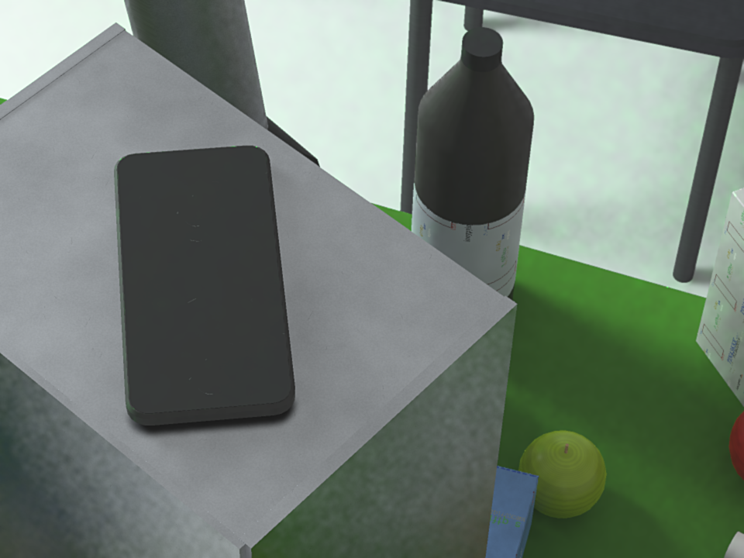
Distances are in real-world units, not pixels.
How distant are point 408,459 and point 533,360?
0.756 m

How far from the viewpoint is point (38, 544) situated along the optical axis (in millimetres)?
1067

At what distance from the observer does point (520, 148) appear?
1543 millimetres

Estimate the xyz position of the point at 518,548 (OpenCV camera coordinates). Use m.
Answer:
(0.107, 0.197, 1.513)

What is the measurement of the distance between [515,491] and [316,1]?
5.447ft

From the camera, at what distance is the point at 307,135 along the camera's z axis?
2.925 m

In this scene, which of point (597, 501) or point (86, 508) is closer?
point (86, 508)

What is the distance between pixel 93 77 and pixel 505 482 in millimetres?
619

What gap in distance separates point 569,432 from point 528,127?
241mm

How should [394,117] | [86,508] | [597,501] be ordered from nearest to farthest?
[86,508] < [597,501] < [394,117]

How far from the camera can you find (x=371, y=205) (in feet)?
3.245

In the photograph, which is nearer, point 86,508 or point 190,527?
point 190,527

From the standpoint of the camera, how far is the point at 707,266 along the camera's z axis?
9.163 ft

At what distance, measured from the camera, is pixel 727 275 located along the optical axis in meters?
1.625

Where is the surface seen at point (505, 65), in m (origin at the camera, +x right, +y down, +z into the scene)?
(0.195, -0.312, 3.016)

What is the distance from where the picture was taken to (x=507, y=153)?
1535 mm

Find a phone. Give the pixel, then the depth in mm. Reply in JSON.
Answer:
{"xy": [201, 287], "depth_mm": 946}

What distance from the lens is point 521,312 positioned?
1.735m
